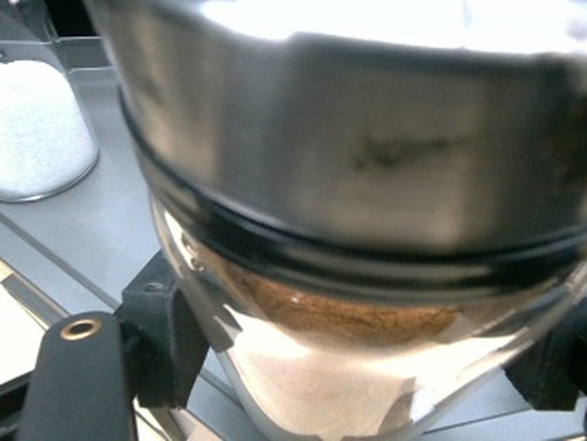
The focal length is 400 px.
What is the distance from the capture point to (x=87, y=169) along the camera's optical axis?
0.209 meters

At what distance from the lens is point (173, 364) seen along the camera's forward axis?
73 millimetres

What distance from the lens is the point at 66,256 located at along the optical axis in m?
0.177

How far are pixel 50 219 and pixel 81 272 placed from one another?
3.7cm

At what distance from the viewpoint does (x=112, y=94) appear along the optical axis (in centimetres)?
25.8

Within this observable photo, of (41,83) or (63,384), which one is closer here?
(63,384)

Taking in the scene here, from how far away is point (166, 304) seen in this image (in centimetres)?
7.1

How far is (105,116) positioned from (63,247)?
0.099 metres

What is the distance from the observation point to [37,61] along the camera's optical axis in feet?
0.574

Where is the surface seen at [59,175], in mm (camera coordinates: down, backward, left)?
(-22, -196, 114)

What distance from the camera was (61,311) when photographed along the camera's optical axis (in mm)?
141

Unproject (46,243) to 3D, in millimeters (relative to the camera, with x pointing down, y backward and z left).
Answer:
(10, -180, 110)

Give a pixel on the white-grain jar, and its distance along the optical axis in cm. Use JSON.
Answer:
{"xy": [4, 118], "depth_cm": 17.2}

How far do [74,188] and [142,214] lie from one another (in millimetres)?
40

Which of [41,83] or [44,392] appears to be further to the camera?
[41,83]

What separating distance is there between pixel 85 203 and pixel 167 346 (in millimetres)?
153

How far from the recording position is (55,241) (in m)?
0.181

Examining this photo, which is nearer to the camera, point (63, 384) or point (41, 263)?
point (63, 384)
